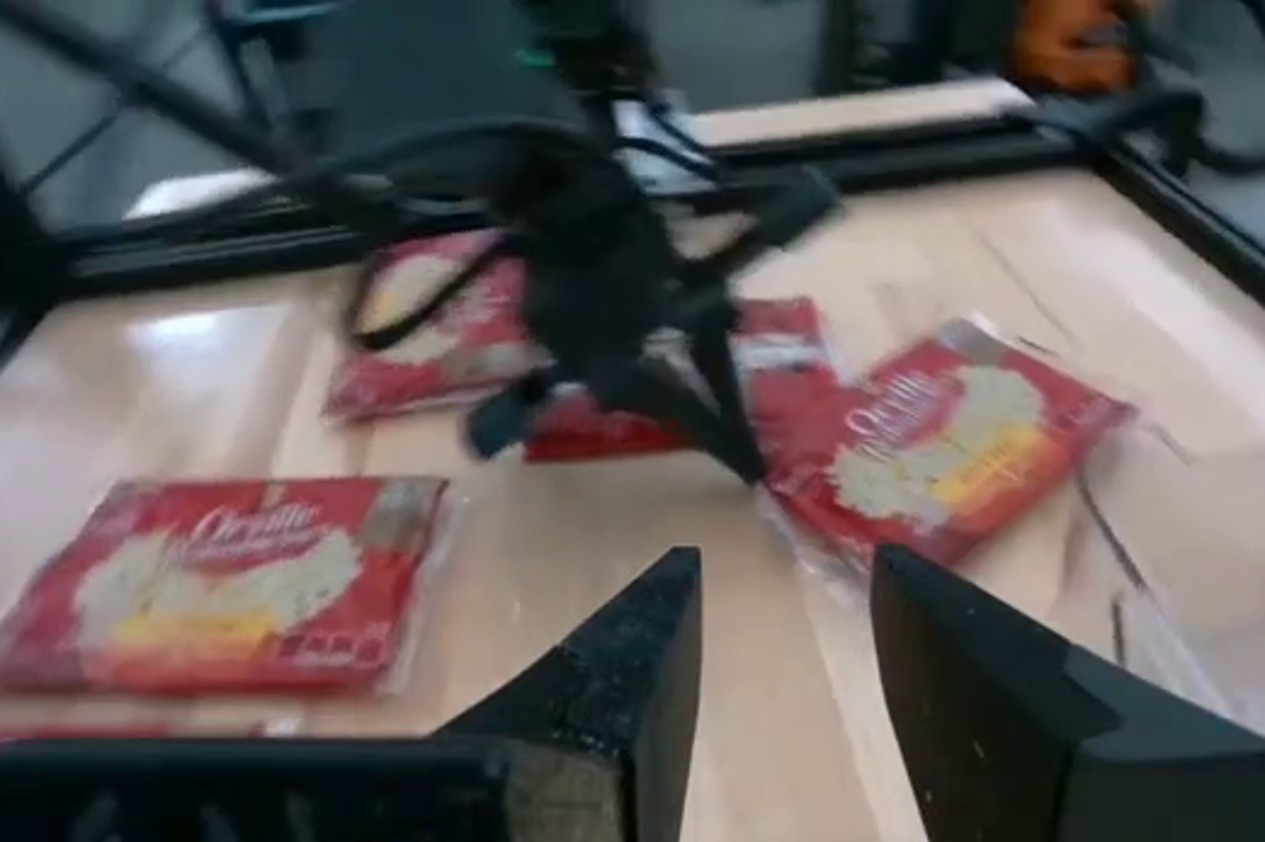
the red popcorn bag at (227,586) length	160 millimetres
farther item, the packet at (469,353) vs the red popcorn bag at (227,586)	the packet
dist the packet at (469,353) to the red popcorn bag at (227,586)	162 millimetres
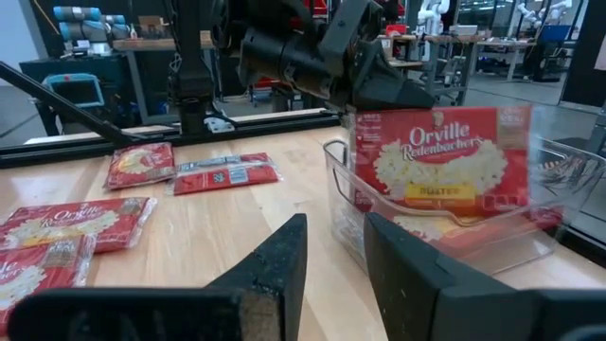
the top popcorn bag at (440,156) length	164 millimetres
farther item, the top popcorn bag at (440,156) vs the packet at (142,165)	the packet
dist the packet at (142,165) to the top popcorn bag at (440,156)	462 millimetres
